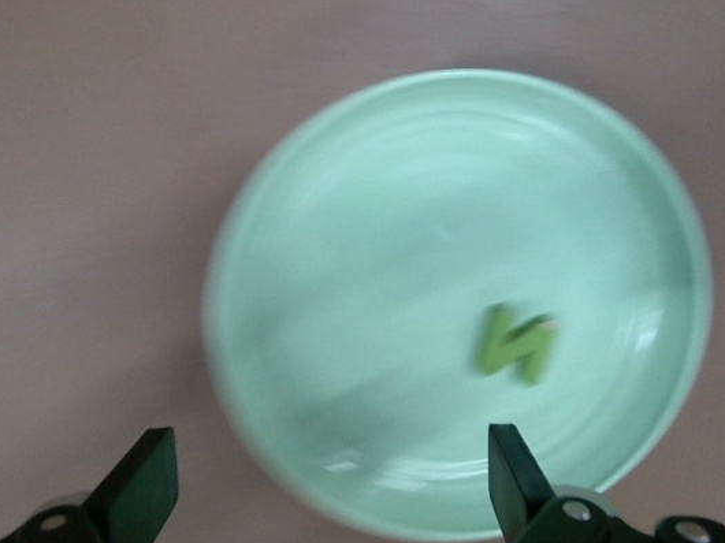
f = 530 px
fingertips to the mint green plate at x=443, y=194: 4.2 inches
